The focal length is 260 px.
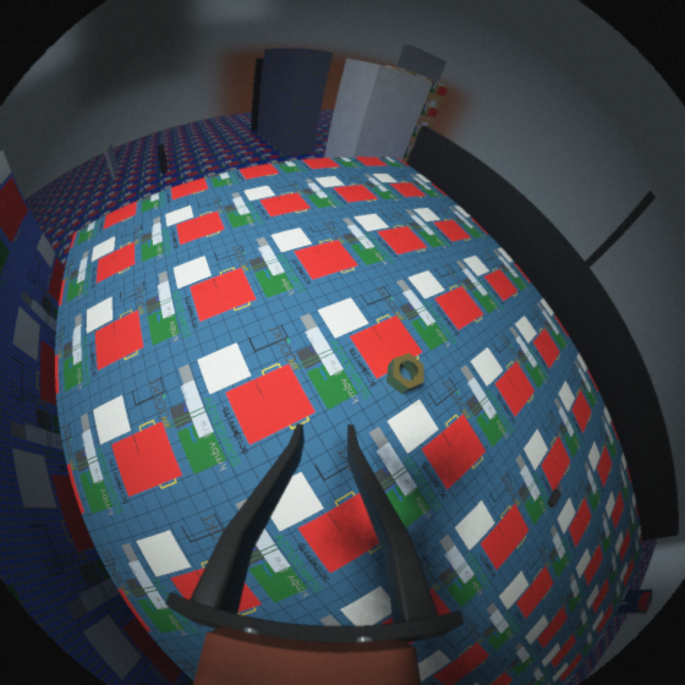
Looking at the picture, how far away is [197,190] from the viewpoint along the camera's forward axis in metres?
0.399

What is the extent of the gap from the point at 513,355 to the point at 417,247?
248 millimetres

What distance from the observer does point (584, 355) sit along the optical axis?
448mm

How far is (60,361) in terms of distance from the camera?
0.202 metres

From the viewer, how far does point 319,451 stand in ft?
0.798

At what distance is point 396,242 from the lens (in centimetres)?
41.8

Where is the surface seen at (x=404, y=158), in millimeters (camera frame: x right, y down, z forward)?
(460, -1370, 1548)

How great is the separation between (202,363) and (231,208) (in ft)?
0.956

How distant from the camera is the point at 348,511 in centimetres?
21.9

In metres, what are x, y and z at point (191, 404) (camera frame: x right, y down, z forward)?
(-0.159, 0.065, 0.235)

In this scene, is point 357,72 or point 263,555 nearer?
point 263,555

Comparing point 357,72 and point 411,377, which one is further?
point 357,72

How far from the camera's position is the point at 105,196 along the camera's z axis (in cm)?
138.3

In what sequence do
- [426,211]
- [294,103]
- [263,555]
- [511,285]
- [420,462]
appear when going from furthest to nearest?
[294,103]
[426,211]
[511,285]
[420,462]
[263,555]

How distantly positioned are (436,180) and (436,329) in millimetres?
573

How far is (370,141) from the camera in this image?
1.289 m

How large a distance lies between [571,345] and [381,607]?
0.607m
